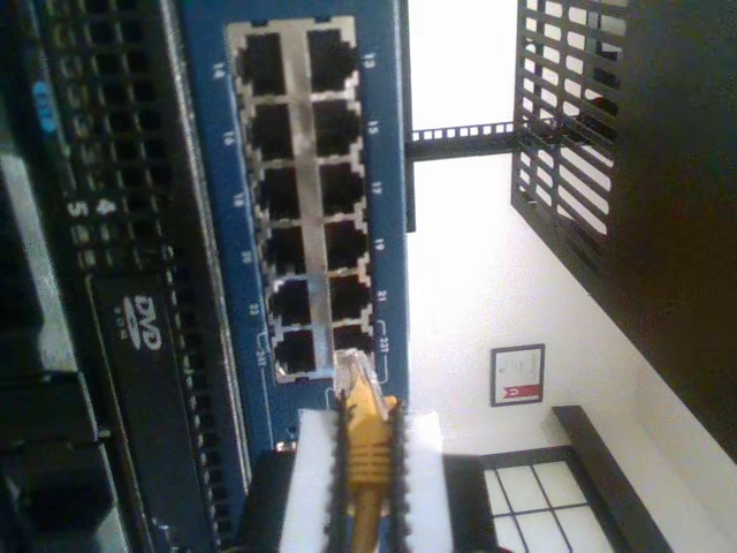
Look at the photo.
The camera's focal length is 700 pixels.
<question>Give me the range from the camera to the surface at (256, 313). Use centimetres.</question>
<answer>17.1 centimetres</answer>
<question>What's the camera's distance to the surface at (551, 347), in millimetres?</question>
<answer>5299 millimetres</answer>
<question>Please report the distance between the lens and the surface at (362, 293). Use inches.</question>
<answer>6.9 inches</answer>
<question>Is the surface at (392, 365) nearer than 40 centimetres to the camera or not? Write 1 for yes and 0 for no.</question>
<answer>1</answer>
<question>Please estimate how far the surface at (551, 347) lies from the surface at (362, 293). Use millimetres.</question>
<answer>5318 millimetres</answer>
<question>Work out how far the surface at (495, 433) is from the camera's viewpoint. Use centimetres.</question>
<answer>578.8 centimetres</answer>
